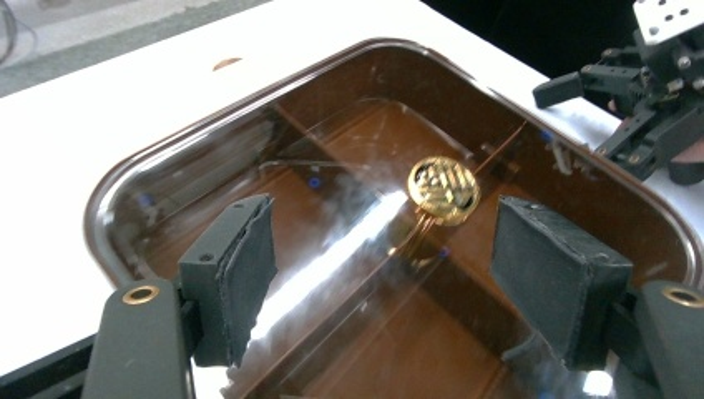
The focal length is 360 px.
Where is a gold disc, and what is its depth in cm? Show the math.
Pixel: (444, 192)
Edge pixels: (415, 163), (471, 213)
Apparent size = √((471 − 415)² + (213 − 163)²) = 75 px
Actual size ≈ 3.4 cm
Distance = focal length × actual size ÷ apparent size = 360 × 3.4 ÷ 75 = 16.3 cm
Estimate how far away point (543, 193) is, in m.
0.268
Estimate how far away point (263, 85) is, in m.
0.340
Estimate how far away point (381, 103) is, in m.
0.319
